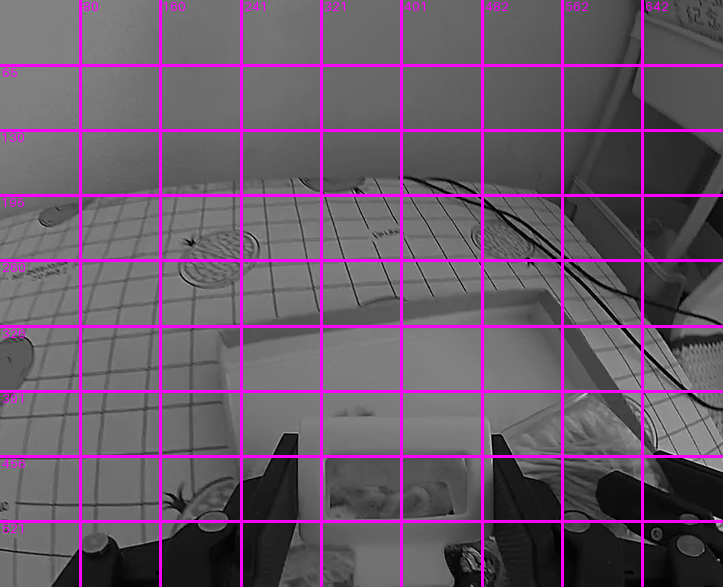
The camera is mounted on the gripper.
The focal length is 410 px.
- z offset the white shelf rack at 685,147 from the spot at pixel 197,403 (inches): 11
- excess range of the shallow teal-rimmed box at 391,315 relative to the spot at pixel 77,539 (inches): 4
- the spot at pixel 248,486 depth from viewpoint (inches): 3
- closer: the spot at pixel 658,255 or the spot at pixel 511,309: spot at pixel 511,309
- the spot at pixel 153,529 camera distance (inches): 6
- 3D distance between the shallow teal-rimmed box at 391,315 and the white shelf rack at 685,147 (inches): 25
